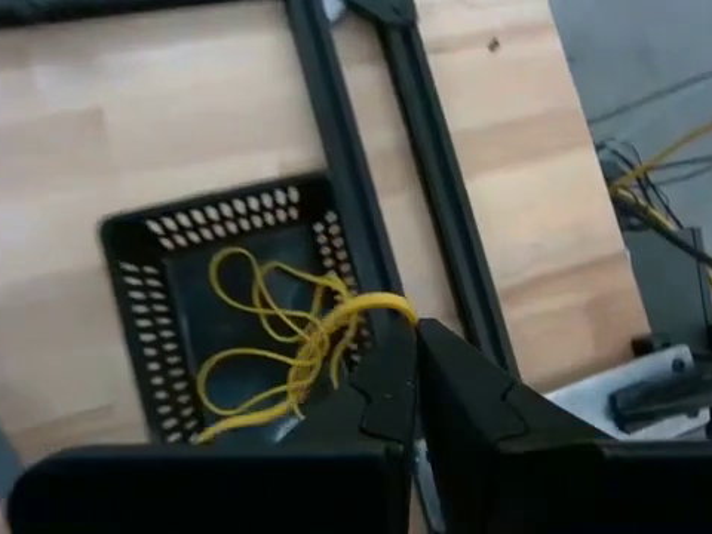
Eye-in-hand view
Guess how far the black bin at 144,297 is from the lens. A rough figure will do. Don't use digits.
Twenty-four centimetres.

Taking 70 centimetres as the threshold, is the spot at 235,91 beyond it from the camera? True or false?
False.

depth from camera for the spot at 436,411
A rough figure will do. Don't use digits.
Nine centimetres.

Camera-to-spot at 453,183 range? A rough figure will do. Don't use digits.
Twenty-nine centimetres.

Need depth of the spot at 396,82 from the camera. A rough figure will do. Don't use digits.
Thirty centimetres.

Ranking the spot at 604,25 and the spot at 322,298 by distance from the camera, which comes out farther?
The spot at 604,25.

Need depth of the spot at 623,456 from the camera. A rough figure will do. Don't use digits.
Three centimetres.

